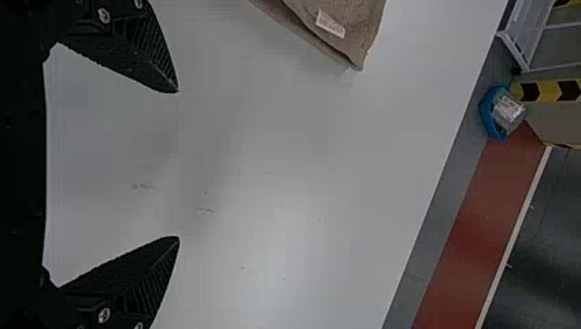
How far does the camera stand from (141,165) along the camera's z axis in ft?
0.68

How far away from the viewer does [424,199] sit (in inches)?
14.66

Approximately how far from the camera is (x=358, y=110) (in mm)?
295

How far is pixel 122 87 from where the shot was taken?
0.631ft

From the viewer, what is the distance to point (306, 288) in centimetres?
30.0

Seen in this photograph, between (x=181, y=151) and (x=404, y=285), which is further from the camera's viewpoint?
(x=404, y=285)

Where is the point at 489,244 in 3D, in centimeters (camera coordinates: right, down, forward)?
(143.7, 60.0, 217.3)

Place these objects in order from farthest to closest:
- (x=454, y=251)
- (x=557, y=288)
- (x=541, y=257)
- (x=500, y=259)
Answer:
1. (x=557, y=288)
2. (x=541, y=257)
3. (x=500, y=259)
4. (x=454, y=251)

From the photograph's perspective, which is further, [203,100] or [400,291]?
[400,291]

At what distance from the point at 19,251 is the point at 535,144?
2.93 metres

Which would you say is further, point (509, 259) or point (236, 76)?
point (509, 259)

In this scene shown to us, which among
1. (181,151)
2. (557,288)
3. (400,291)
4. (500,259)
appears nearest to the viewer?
(181,151)

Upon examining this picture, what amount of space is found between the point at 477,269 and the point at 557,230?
1360 millimetres

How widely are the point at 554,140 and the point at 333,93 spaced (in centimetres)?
275.3

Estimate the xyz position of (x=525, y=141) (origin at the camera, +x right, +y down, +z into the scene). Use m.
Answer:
(1.717, -0.159, 2.195)

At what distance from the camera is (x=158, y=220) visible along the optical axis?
0.22 metres

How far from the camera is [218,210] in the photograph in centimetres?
24.0

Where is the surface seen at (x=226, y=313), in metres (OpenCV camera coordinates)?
(-0.060, 0.131, 0.259)

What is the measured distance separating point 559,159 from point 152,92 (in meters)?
3.37

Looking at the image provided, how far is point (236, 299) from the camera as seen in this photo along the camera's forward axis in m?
0.26

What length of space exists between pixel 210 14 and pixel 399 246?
0.32 m

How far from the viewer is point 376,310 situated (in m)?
0.36

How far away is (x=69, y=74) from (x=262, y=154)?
139mm
